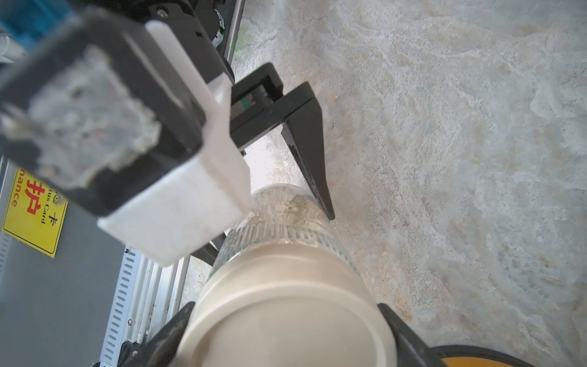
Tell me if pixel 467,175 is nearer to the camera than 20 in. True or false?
True
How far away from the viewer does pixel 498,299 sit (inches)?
9.2 in
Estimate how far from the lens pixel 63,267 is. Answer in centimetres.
41.4 cm
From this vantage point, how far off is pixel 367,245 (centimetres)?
27.3 cm
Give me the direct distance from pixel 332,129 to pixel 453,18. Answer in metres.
0.202 m
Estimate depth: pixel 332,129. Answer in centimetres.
30.0 cm
